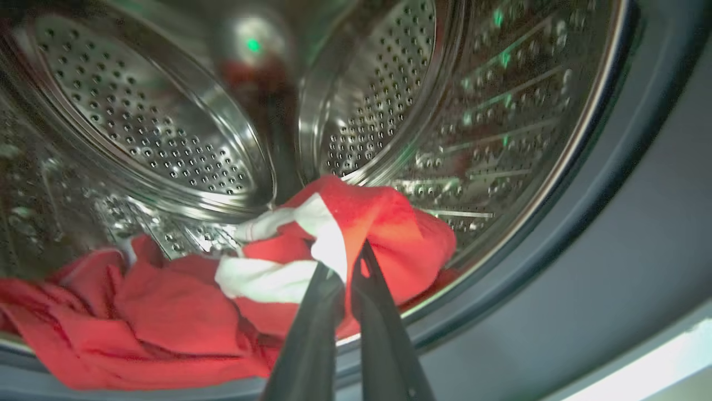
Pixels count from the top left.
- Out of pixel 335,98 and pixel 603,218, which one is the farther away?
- pixel 335,98
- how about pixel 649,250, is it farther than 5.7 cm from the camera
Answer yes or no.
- yes
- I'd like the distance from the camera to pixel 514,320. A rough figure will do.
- ~15 cm
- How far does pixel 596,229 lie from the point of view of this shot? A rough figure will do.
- ~12 cm
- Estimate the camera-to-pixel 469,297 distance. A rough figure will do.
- ~17 cm
